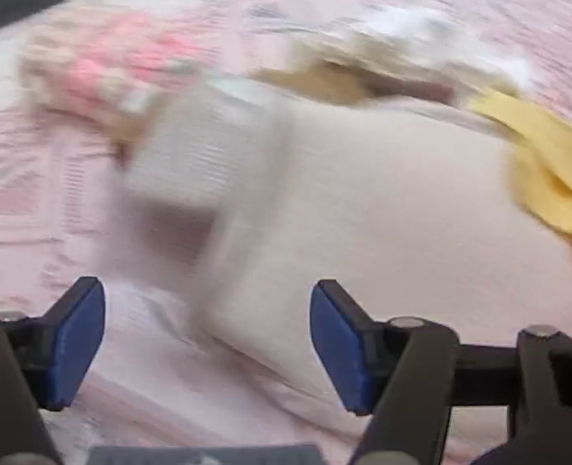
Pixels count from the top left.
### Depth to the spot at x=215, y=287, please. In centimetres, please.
Around 19.8 cm.

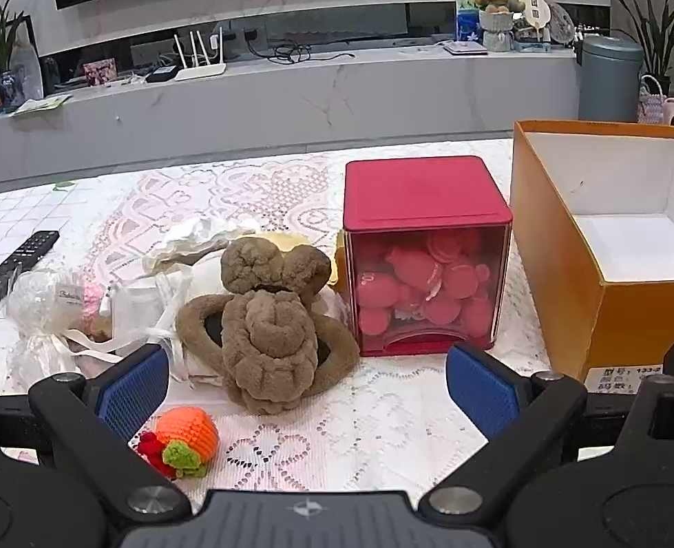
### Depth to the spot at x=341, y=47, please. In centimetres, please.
Around 187.0 cm.

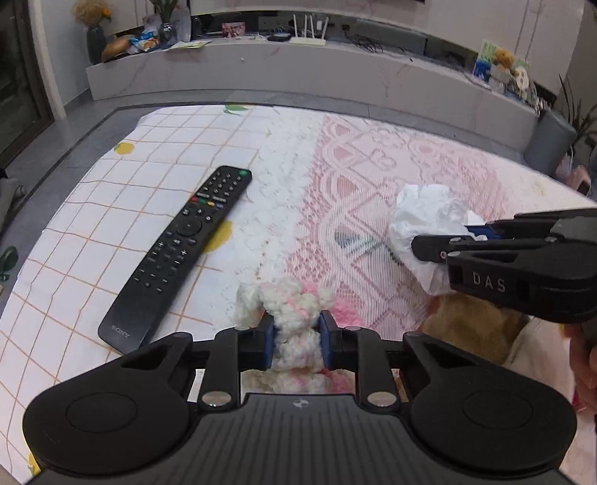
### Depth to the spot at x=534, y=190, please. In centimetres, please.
Around 34.8 cm.

